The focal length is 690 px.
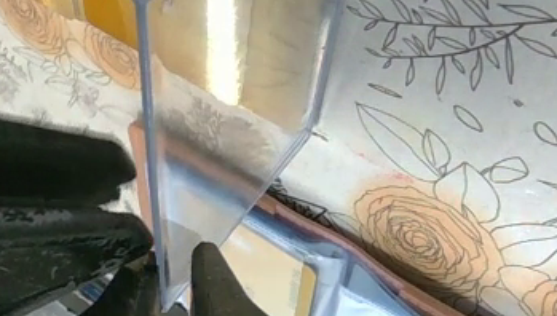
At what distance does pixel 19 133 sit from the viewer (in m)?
0.113

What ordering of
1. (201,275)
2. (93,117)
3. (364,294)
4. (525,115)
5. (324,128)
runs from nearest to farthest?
(201,275) → (525,115) → (324,128) → (364,294) → (93,117)

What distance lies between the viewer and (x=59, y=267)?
0.356 ft

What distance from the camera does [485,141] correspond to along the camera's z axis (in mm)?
152

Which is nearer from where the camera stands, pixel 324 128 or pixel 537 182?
pixel 537 182

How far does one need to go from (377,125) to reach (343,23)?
1.09 inches

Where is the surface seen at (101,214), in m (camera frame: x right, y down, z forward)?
(-0.030, 0.010, 0.114)

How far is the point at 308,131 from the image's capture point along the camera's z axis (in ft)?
0.598

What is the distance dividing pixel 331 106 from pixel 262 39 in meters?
0.029

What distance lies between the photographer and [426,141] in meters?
0.162

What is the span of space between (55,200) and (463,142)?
0.088 metres

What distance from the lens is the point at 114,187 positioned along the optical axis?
130 millimetres

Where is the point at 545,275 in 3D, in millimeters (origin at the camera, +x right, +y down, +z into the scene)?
(61, 27, 169)

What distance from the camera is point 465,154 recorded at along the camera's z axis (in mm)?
158

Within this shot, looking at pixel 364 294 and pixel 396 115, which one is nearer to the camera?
pixel 396 115

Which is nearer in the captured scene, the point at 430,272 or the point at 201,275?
the point at 201,275

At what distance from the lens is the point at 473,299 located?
191 millimetres

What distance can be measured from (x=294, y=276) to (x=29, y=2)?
124 millimetres

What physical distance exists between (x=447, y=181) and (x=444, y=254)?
0.089ft

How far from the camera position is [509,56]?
135mm

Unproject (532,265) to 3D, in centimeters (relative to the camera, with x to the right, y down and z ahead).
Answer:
(5.8, 2.5, 17.0)

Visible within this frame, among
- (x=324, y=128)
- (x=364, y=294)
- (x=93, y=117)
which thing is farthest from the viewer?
(x=93, y=117)

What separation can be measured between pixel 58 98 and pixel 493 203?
0.164 metres
